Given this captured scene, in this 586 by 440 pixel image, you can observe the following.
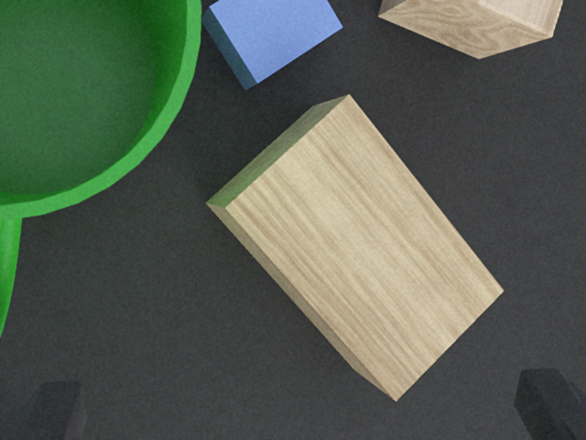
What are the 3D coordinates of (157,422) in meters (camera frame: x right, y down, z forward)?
(-0.046, 0.069, 0.225)

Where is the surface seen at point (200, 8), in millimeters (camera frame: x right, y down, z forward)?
(-20, -45, 140)

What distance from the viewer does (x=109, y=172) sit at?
0.137 m

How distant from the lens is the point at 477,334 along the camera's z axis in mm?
259

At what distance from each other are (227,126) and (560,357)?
0.537 ft

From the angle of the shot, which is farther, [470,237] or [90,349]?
[470,237]

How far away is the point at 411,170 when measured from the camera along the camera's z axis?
0.246 m

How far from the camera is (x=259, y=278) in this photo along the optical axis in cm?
23.2

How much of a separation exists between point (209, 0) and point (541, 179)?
14.4 centimetres

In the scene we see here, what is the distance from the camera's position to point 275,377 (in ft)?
0.776

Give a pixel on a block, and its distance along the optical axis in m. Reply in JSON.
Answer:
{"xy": [266, 33], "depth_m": 0.209}

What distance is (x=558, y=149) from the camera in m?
0.264

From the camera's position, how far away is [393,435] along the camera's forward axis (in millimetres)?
252

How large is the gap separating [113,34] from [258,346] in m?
0.116

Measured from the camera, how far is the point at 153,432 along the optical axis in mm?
225

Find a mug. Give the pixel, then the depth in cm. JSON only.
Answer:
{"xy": [21, 122], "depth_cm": 20.3}

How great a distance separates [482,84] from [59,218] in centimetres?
16.1
